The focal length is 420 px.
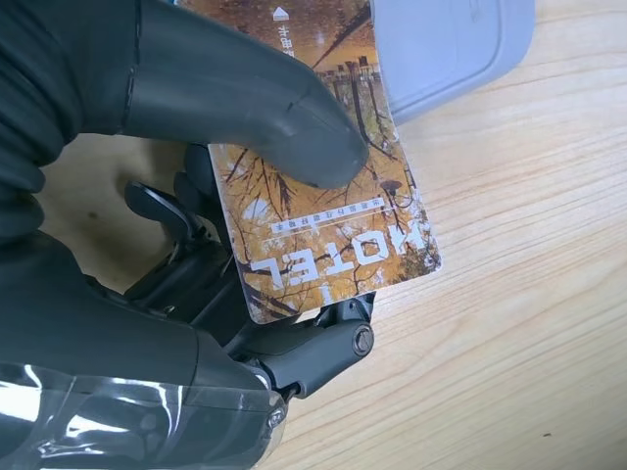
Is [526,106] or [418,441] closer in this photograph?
[526,106]

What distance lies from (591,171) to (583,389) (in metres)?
0.153

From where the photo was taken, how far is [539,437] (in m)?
0.274

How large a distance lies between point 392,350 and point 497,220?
0.275ft

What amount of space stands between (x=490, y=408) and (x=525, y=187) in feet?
0.454

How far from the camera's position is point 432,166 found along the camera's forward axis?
18.7cm

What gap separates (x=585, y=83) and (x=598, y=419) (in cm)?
23.6

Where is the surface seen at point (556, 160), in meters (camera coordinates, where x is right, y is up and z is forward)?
(0.123, 0.038, 0.206)

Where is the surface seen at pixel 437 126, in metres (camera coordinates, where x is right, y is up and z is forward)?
(0.054, 0.047, 0.182)

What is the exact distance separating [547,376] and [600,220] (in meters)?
0.103

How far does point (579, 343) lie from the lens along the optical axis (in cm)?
25.5

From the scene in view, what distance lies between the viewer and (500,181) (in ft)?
0.656

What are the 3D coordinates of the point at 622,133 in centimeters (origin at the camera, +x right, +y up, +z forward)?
(16.2, 5.3, 21.2)

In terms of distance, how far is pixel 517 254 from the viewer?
218mm

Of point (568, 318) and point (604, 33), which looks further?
point (568, 318)

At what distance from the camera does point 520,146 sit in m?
0.197

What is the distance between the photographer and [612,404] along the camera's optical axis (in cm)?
28.8

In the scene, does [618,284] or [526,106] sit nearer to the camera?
[526,106]

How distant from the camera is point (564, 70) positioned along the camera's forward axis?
0.624 ft

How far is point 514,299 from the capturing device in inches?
8.94

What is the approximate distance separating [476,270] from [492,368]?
6.9 cm
